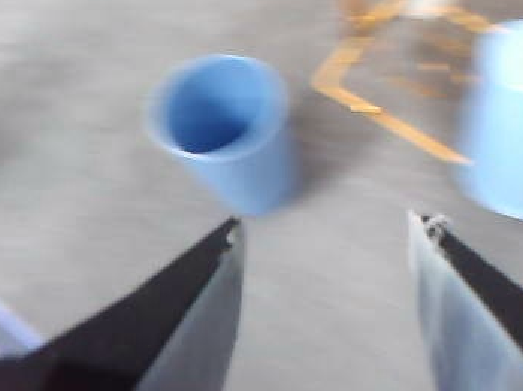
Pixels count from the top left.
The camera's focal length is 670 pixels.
In this image, is the cup at (218, 109) less than 64 centimeters from the tips of the fingers? Reply YES or NO.
YES
